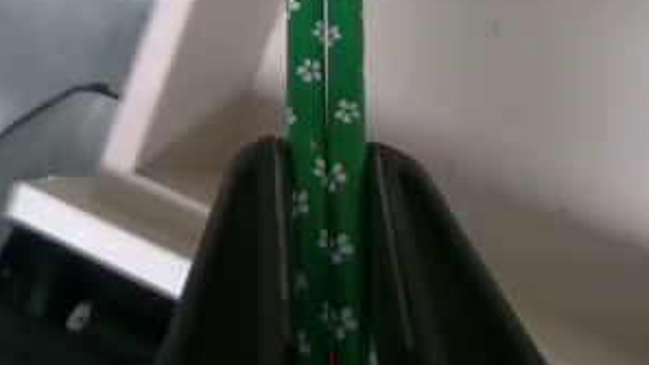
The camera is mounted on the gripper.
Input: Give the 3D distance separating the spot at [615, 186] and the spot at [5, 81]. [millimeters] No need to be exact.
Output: 780 mm
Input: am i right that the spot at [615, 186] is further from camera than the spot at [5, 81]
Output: no
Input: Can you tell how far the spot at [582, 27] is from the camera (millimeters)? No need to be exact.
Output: 453 mm
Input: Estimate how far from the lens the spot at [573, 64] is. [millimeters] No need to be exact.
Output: 455 mm
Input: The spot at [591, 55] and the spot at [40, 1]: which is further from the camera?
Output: the spot at [40, 1]
